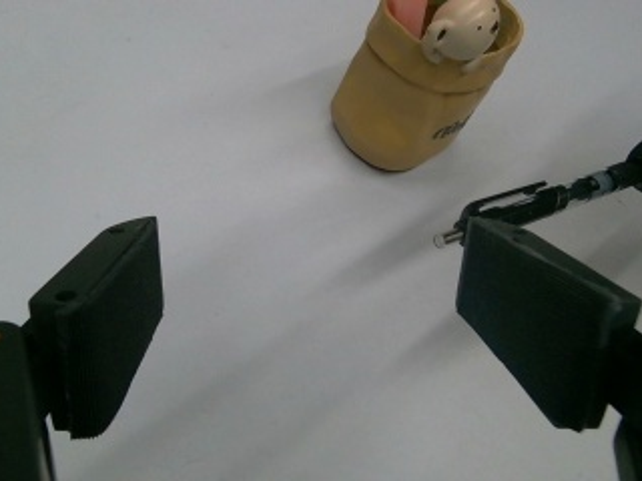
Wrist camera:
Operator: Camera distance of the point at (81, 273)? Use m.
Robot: 0.074 m
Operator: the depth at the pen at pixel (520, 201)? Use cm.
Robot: 18.0 cm
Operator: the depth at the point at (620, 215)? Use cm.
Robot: 28.4 cm
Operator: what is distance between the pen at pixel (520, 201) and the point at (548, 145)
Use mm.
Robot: 154 mm
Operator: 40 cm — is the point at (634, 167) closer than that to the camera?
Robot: yes
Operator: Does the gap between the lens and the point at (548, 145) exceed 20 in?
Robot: no
